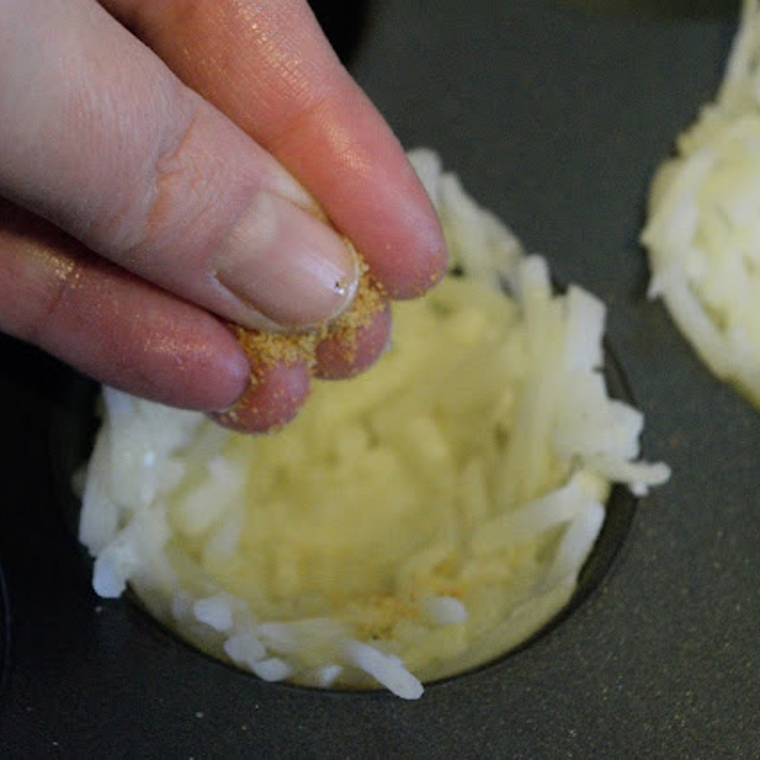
Operator: Does the shredded potato in bowl at (385, 488) surpass 47 mm in width?
Options: Yes | No
Robot: Yes
Operator: The shredded potato in bowl at (385, 488) is how far from the camera?
Options: 913 mm | 450 mm | 222 mm
Robot: 222 mm
